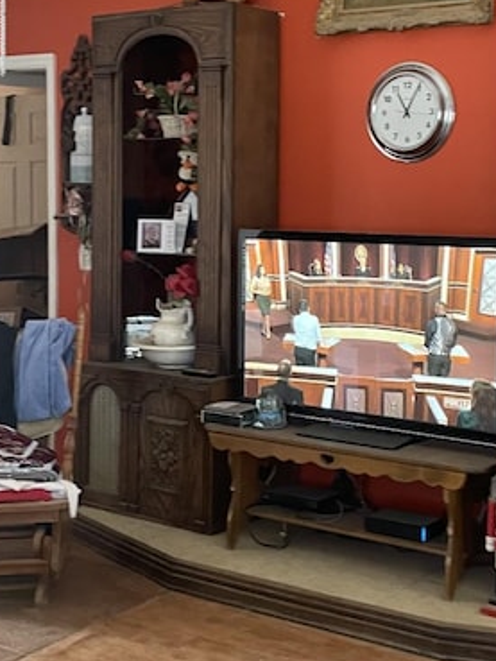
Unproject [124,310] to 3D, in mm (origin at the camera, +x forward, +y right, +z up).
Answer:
(5304, -558, 96)

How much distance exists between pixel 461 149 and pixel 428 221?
0.32 m

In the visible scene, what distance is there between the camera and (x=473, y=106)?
4492 millimetres

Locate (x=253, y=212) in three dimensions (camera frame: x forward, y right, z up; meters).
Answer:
(4.95, 0.02, 0.51)

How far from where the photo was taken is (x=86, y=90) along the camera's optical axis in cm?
570

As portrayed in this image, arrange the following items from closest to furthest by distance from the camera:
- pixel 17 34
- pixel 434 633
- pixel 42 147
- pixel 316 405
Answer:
pixel 434 633 < pixel 316 405 < pixel 17 34 < pixel 42 147

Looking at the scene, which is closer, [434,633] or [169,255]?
[434,633]

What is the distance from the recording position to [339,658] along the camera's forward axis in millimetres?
3931

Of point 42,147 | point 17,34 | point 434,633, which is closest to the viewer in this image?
point 434,633

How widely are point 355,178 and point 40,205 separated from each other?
304 cm

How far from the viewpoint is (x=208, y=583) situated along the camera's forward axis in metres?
4.49

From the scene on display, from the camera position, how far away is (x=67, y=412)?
196 inches

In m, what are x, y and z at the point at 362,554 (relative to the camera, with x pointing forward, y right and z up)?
(4.63, 0.46, -0.88)

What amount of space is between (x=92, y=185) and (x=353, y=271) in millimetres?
1617

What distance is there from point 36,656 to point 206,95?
2.28 meters

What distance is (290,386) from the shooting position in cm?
468

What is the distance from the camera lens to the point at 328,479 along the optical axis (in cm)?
501

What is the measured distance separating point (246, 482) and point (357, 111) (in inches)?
63.7

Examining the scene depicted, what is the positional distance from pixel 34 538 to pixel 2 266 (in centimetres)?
330

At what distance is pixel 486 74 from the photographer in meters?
4.45

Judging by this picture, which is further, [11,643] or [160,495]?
[160,495]

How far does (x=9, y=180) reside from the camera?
24.4 ft

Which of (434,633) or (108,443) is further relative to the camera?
(108,443)
